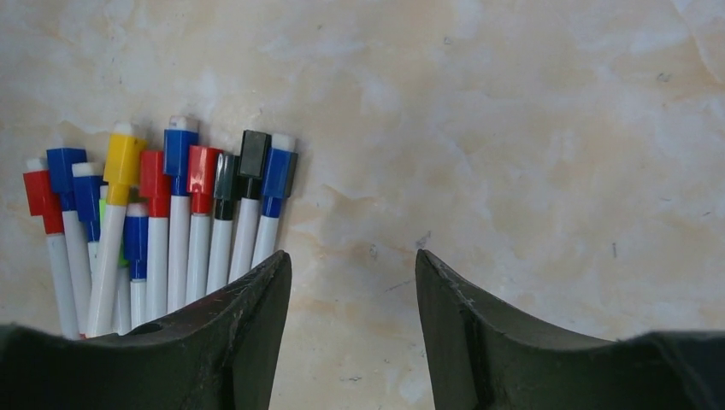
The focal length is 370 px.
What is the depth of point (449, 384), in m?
0.094
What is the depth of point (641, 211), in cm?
17.4
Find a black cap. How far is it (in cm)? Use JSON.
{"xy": [255, 140], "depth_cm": 17.9}
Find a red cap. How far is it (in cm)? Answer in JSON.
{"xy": [203, 154], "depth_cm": 18.2}
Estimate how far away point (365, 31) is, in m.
0.182
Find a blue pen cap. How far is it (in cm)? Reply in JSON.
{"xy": [182, 131], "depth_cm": 18.3}
